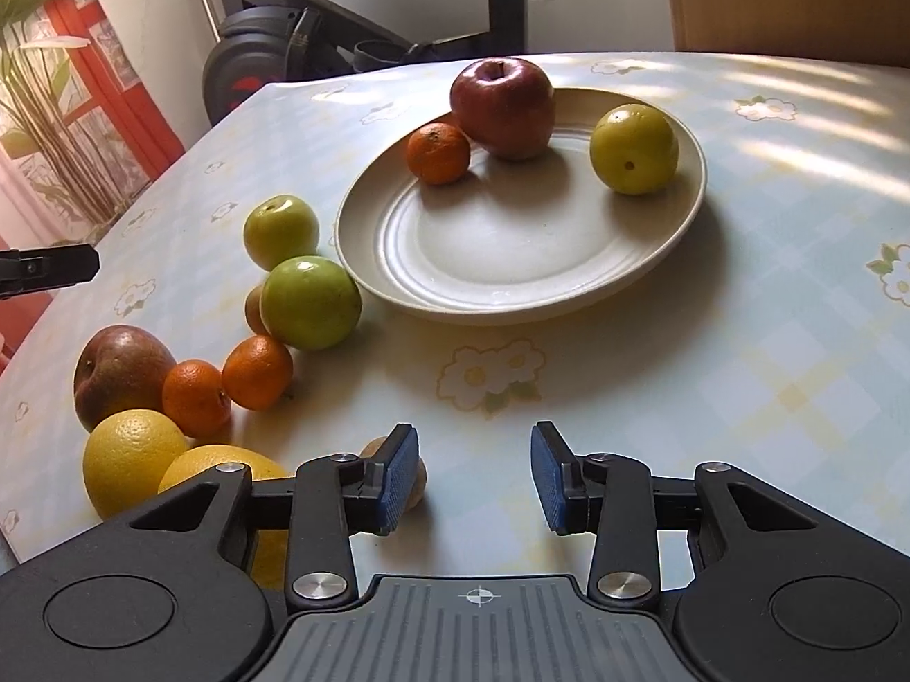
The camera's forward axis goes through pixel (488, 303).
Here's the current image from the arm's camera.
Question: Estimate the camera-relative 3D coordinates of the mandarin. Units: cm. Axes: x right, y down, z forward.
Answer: [-2.1, -9.3, 29.2]

